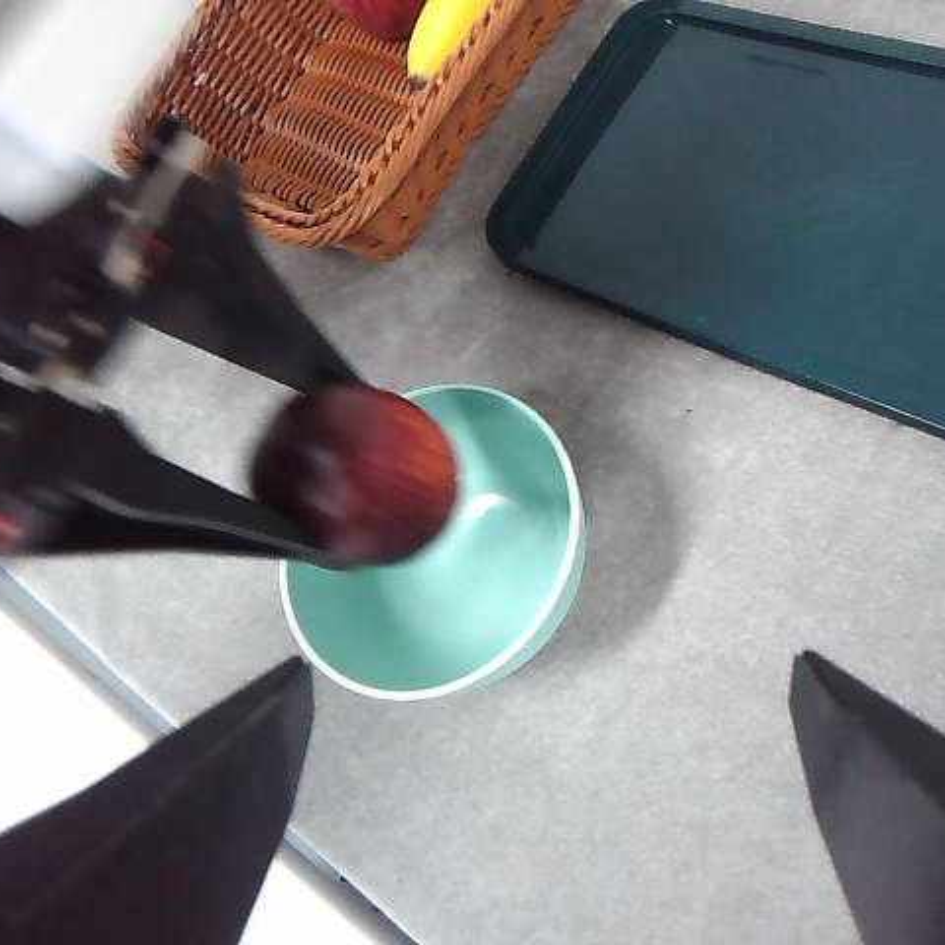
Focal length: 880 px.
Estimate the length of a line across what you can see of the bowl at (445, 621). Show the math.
True span ≈ 11.4 cm
Edges: (350, 688), (547, 424)
Span in pixels = √((547 − 350)² + (688 − 424)²) = 329 px
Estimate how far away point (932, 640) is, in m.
0.301
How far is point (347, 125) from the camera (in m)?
0.492
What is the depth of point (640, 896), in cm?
30.3
